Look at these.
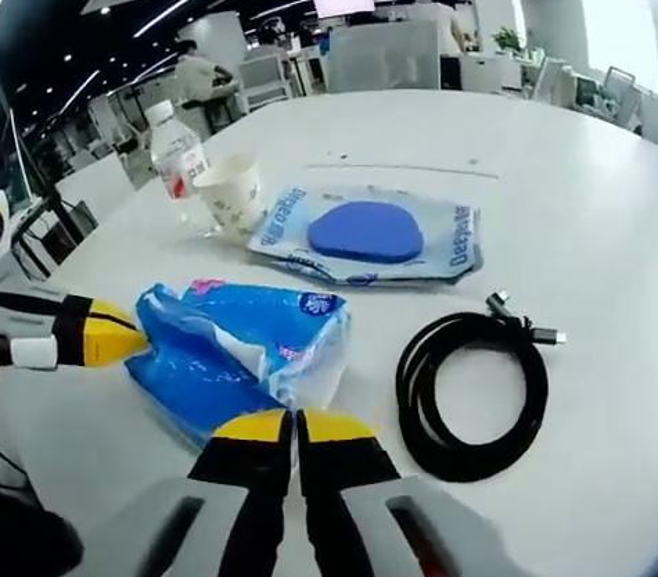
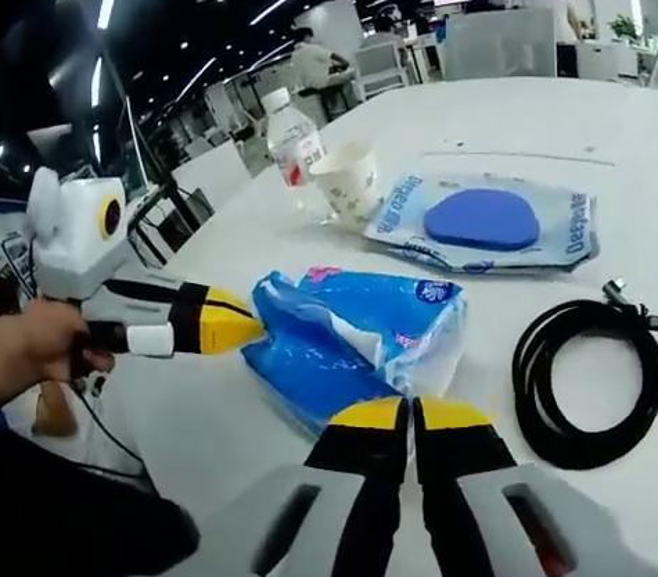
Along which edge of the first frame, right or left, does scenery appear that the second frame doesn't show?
Right
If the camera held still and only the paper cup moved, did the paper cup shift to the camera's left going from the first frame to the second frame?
No
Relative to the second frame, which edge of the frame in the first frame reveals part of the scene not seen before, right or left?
Right
